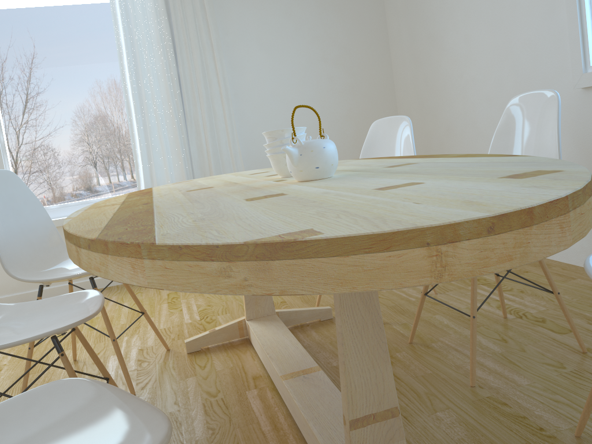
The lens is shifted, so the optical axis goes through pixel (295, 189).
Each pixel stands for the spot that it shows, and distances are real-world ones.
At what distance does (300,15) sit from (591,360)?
3.15 m

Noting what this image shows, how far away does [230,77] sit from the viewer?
3864mm

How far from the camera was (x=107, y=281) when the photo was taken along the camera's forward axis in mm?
3689

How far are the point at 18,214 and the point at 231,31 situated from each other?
2264mm

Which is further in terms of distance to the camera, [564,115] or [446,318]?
[564,115]

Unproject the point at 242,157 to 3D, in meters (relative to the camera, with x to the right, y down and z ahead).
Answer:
(-0.41, -0.25, 3.92)

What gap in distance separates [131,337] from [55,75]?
208cm

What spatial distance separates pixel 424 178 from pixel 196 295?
235 cm

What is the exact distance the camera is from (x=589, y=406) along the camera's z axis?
126 cm

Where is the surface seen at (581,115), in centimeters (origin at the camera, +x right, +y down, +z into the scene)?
(138, -36, 248)

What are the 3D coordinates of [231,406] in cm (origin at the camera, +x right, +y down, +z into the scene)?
(-21, 72, 170)

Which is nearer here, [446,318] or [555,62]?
[446,318]

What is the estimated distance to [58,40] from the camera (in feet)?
11.9

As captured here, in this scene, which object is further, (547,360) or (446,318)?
(446,318)

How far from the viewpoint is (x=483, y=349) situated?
6.10 feet

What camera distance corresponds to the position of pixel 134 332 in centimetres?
261

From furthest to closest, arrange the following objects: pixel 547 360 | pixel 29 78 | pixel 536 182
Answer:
1. pixel 29 78
2. pixel 547 360
3. pixel 536 182

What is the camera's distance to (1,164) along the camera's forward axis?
11.6 feet

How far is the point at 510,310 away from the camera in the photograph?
2.18 metres

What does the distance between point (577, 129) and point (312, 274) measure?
239 cm

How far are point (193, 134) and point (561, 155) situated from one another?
2.63 meters

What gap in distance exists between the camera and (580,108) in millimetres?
2477

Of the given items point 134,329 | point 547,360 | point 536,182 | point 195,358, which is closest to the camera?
point 536,182
